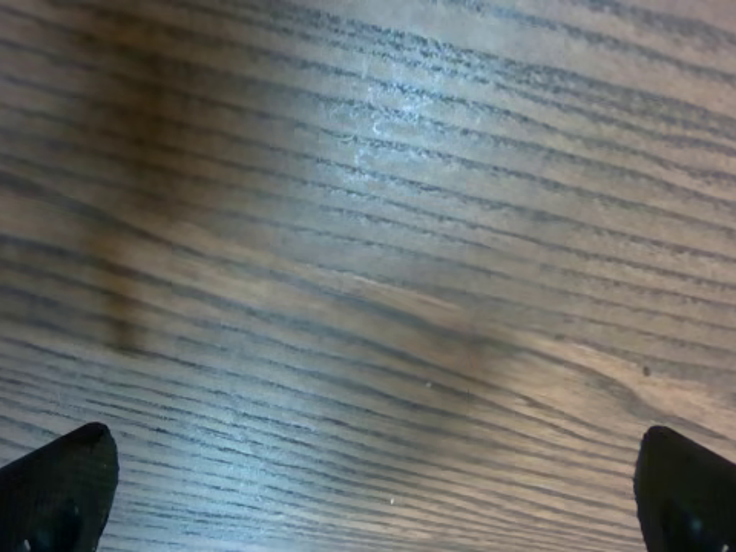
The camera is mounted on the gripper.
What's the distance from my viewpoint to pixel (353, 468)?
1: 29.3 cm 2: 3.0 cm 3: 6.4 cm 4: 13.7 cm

4

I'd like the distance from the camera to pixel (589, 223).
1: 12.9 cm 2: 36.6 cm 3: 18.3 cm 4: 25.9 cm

1

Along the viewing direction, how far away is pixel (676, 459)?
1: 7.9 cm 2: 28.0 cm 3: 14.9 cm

1

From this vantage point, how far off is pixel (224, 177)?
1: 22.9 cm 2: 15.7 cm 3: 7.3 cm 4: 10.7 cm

4

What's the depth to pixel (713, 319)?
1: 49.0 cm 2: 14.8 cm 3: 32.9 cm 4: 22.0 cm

2

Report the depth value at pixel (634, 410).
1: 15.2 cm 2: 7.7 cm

1

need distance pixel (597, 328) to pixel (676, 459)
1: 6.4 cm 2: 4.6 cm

1

